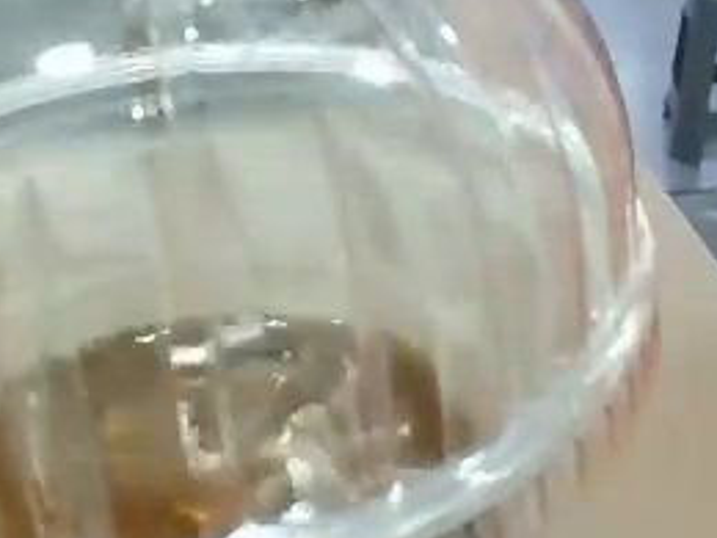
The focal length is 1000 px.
* **measured depth of the spot at <155, 349>:** 0.08 m.
* **the spot at <166, 48> / the spot at <541, 28> distance:** 0.03 m.
* **est. distance the spot at <155, 349> to the spot at <406, 429>:** 0.02 m.
* **depth at the spot at <406, 429>:** 0.08 m.
* **camera depth of the spot at <166, 48>:** 0.08 m.
